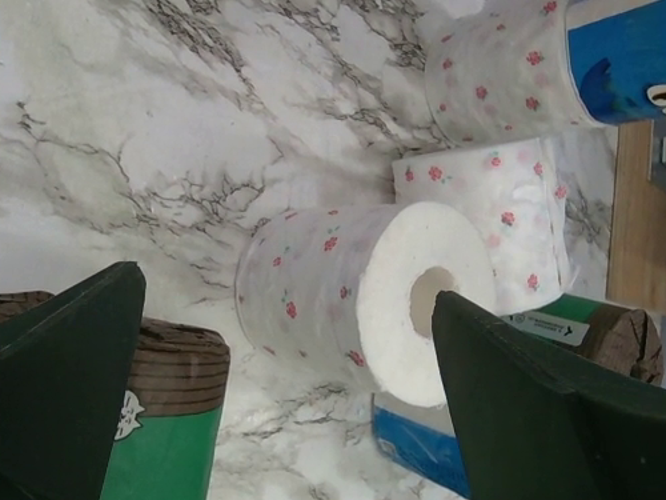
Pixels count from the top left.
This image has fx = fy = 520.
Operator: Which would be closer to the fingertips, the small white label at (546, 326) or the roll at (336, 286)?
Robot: roll
